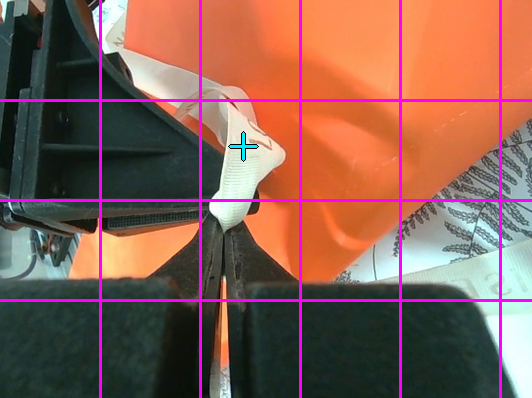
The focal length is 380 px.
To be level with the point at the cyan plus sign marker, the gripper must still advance 1.8 centimetres.
